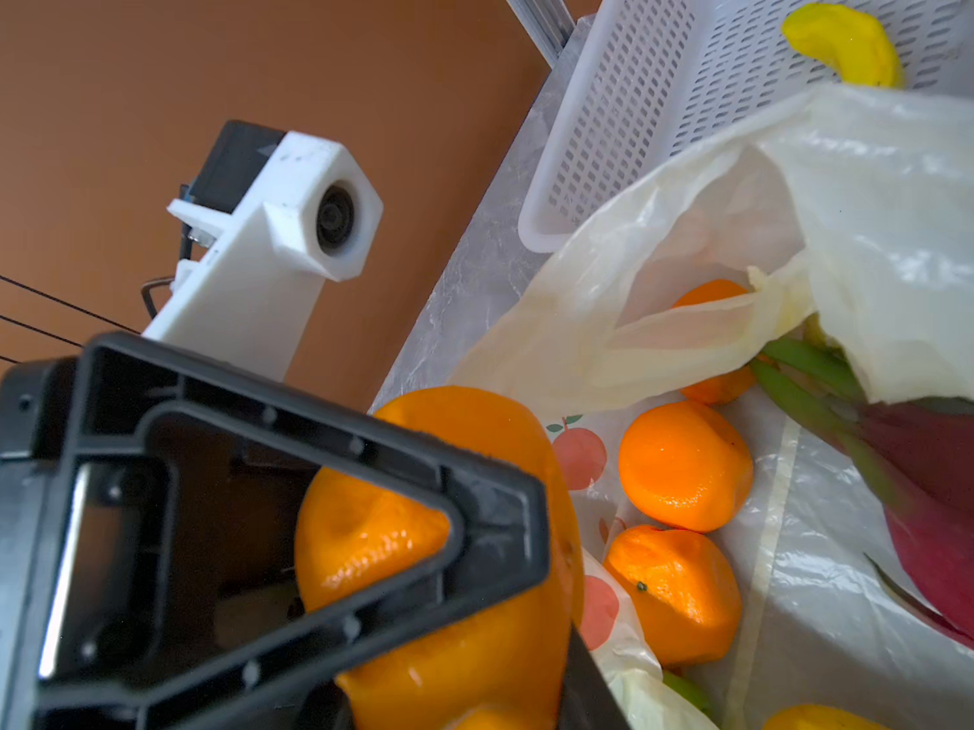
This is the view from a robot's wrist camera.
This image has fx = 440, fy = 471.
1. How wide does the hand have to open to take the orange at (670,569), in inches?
2 inches
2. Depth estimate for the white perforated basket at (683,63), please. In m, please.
0.44 meters
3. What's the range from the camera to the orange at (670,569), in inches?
10 inches
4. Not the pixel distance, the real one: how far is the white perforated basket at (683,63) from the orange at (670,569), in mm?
450 millimeters
